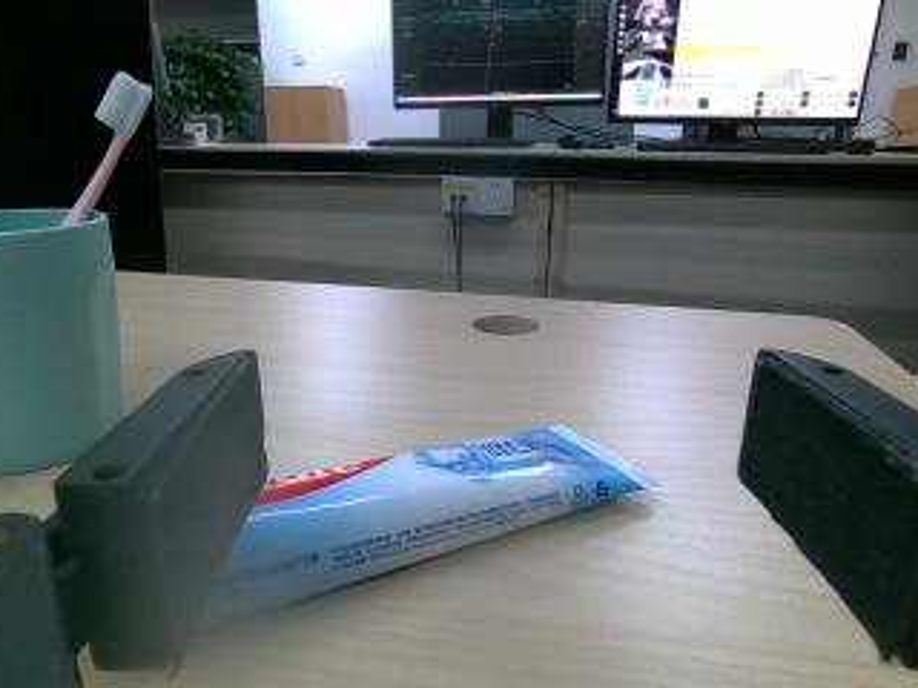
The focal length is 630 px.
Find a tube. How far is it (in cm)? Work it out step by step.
Pixel: (446, 497)
Opposite edges: (400, 453), (432, 557)
Span in pixels = √((432 − 400)² + (557 − 453)²) = 109 px
Physical span ≈ 3.7 cm
Depth = focal length × physical span / span in pixels = 630 × 3.7 / 109 = 21.4 cm
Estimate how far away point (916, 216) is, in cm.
130.9
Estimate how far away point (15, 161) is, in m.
1.22
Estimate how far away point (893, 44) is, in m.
2.72
